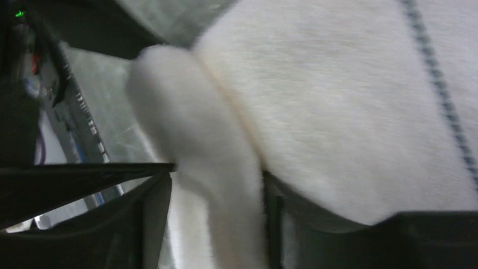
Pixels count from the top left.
<question>Is the towel seen at (x=309, y=92) on the gripper's right or left side?</question>
<answer>I'd say right.</answer>
